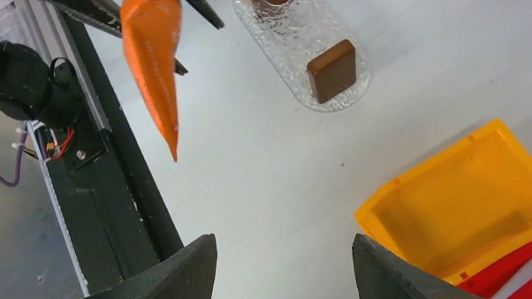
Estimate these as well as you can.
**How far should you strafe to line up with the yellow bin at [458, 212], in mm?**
Right: 209 mm.

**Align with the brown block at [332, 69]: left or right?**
Right.

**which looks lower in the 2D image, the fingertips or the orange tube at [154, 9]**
The fingertips.

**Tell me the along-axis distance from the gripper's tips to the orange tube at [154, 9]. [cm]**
6 cm.

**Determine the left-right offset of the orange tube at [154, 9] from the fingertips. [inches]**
Left: 2 in.

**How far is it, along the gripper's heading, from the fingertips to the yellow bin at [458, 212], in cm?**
17 cm.

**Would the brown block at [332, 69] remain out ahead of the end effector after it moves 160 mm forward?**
Yes.

